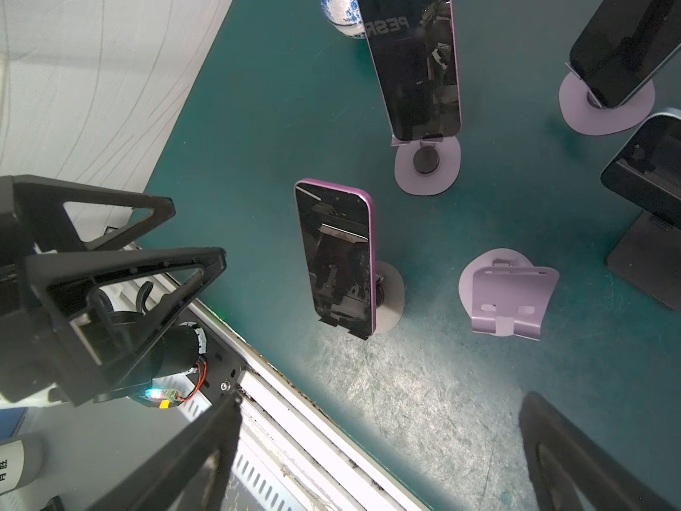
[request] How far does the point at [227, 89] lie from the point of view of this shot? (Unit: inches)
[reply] 21.2
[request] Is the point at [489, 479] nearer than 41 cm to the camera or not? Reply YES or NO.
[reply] YES.
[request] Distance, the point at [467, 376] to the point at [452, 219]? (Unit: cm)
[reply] 16.3
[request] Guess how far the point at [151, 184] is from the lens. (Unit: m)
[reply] 0.592
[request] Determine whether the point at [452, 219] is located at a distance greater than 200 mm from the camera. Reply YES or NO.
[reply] YES.
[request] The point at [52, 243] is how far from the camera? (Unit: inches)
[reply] 8.6
